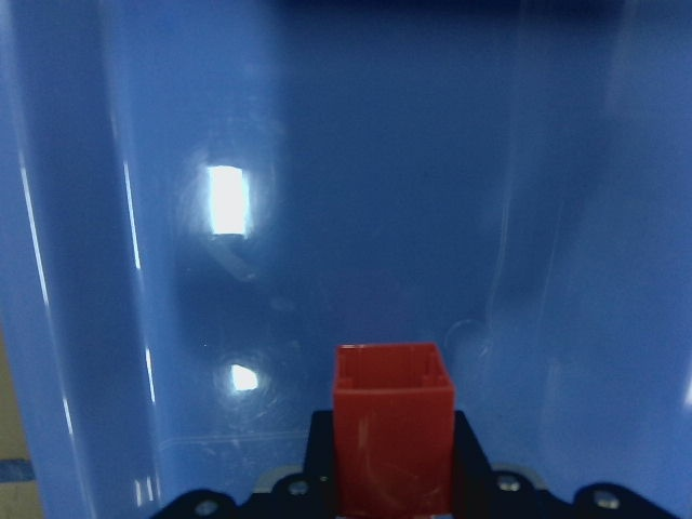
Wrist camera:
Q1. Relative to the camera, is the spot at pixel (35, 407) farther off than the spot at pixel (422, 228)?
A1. nope

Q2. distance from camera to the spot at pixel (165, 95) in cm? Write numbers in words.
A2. fourteen centimetres

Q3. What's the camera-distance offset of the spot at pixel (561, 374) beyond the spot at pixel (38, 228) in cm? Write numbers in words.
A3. seven centimetres

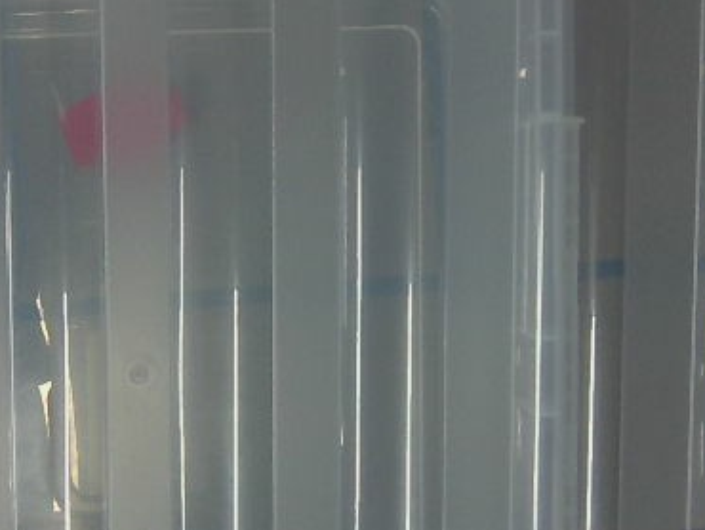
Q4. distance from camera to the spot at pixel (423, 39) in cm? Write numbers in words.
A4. thirty-one centimetres

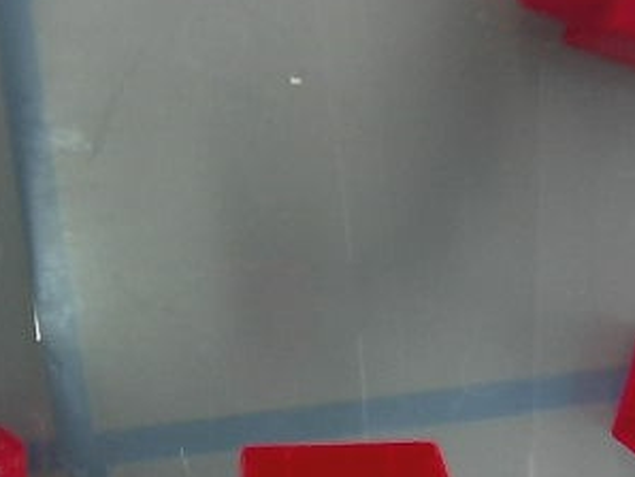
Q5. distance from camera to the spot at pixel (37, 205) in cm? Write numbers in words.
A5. twenty-five centimetres

